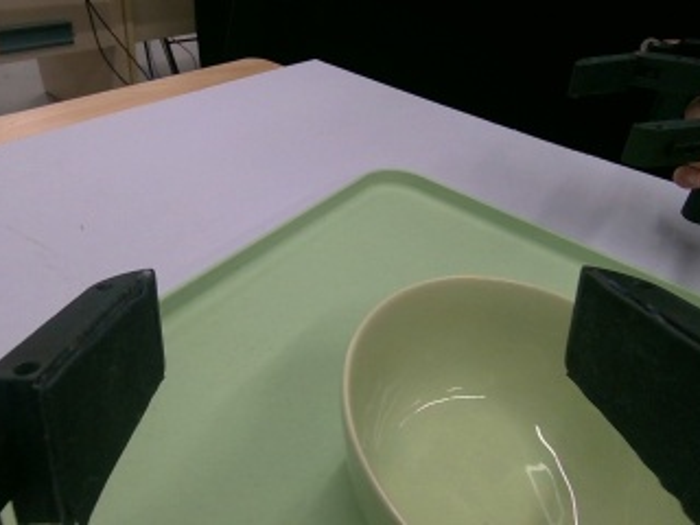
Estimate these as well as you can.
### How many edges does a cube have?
12 edges

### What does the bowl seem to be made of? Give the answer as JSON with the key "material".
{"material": "glazed ceramic"}

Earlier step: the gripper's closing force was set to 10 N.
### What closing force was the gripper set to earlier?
10 N

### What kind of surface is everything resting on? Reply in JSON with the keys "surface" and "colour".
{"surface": "tabletop", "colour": "white"}

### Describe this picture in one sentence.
A glossy pale green bowl sits on a light green tray on a white tabletop, with dark gripper fingers on either side and part of another dark gripper at the upper right.

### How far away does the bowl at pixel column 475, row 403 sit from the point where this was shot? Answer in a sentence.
It's roughly 22.1cm from the lens.

